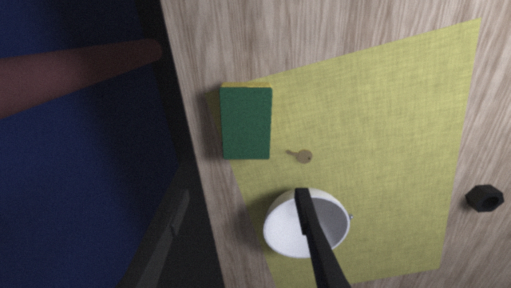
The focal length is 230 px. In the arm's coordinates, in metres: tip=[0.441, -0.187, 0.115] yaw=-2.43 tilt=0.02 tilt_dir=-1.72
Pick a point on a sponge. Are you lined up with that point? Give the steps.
Sponge: pixel (246, 120)
Going straight down, the gripper lands at: (245, 122)
Error right in the picture ≈ 0.001 m
Error up in the picture ≈ 0.002 m
Picture right, in the arm's axes = (cos(yaw), sin(yaw)) = (cos(-2.43), sin(-2.43)) = (-0.757, -0.653)
Picture up, in the arm's axes = (-sin(yaw), cos(yaw)) = (0.653, -0.757)
Move = error right × picture right + error up × picture up = 0.001 × (-0.757, -0.653) + 0.002 × (0.653, -0.757) = (0.001, -0.002) m
New position = tip + move = (0.441, -0.187) + (0.001, -0.002) = (0.442, -0.189) m
Length of the move = √(0.001² + (-0.002)²) = 0.002 m
Lined up (within 0.02 m)? 0.002 < 0.02, so yes
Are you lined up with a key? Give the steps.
Key: pixel (302, 155)
Going straight down, the gripper lands at: (245, 122)
Error right in the picture ≈ 0.078 m
Error up in the picture ≈ -0.064 m
Picture right, in the arm's axes = (cos(yaw), sin(yaw)) = (cos(-2.43), sin(-2.43)) = (-0.757, -0.653)
Picture up, in the arm's axes = (-sin(yaw), cos(yaw)) = (0.653, -0.757)
Move = error right × picture right + error up × picture up = 0.078 × (-0.757, -0.653) + (-0.064) × (0.653, -0.757) = (-0.101, -0.002) m
New position = tip + move = (0.441, -0.187) + (-0.101, -0.002) = (0.340, -0.189) m
Length of the move = √((-0.101)² + (-0.002)²) = 0.101 m
Lined up (within 0.02 m)? 0.101 ≥ 0.02, so no
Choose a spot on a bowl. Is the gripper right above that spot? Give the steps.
Bowl: pixel (288, 226)
Going straight down, the gripper lands at: (245, 122)
Error right in the picture ≈ 0.067 m
Error up in the picture ≈ -0.194 m
Picture right, in the arm's axes = (cos(yaw), sin(yaw)) = (cos(-2.43), sin(-2.43)) = (-0.757, -0.653)
Picture up, in the arm's axes = (-sin(yaw), cos(yaw)) = (0.653, -0.757)
Move = error right × picture right + error up × picture up = 0.067 × (-0.757, -0.653) + (-0.194) × (0.653, -0.757) = (-0.177, 0.103) m
New position = tip + move = (0.441, -0.187) + (-0.177, 0.103) = (0.264, -0.084) m
Length of the move = √((-0.177)² + 0.103²) = 0.205 m
Lined up (within 0.02 m)? 0.205 ≥ 0.02, so no
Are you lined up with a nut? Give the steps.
Nut: pixel (481, 194)
Going straight down, the gripper lands at: (245, 122)
Error right in the picture ≈ 0.357 m
Error up in the picture ≈ -0.131 m
Picture right, in the arm's axes = (cos(yaw), sin(yaw)) = (cos(-2.43), sin(-2.43)) = (-0.757, -0.653)
Picture up, in the arm's axes = (-sin(yaw), cos(yaw)) = (0.653, -0.757)
Move = error right × picture right + error up × picture up = 0.357 × (-0.757, -0.653) + (-0.131) × (0.653, -0.757) = (-0.356, -0.134) m
New position = tip + move = (0.441, -0.187) + (-0.356, -0.134) = (0.085, -0.321) m
Length of the move = √((-0.356)² + (-0.134)²) = 0.380 m
Lined up (within 0.02 m)? 0.380 ≥ 0.02, so no
